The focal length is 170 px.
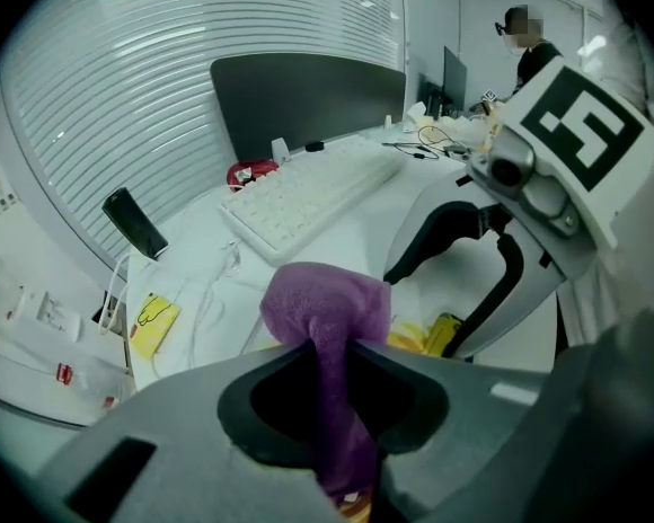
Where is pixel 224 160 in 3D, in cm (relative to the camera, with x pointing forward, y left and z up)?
(33.2, 24.2, 23.8)

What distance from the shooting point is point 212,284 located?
0.171 metres

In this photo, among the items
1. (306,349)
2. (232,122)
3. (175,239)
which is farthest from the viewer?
(232,122)

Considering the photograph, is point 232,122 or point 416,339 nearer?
point 416,339

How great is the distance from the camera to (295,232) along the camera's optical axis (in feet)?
0.572

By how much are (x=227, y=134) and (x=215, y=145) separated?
0.050 metres

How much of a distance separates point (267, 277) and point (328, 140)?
1.593 ft

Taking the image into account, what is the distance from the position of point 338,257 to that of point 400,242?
0.068 metres

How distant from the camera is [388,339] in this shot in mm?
124

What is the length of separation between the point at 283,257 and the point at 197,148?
0.354m

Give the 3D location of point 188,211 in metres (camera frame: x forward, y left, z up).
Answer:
(0.283, 0.280, 0.101)

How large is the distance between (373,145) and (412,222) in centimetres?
29.5

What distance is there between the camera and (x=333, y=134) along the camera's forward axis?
45.2cm

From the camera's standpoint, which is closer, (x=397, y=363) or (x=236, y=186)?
(x=397, y=363)

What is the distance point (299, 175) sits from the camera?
234 millimetres

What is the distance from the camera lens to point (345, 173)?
0.798 feet

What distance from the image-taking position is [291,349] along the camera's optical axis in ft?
0.274

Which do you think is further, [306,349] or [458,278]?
[458,278]

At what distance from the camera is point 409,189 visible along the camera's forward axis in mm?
262

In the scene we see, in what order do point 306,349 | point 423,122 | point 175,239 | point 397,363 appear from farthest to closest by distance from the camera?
point 423,122 → point 175,239 → point 306,349 → point 397,363

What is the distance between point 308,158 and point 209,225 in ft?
0.664

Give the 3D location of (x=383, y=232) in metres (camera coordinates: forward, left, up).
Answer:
(0.201, -0.070, 0.035)

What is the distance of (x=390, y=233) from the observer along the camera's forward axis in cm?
19.8
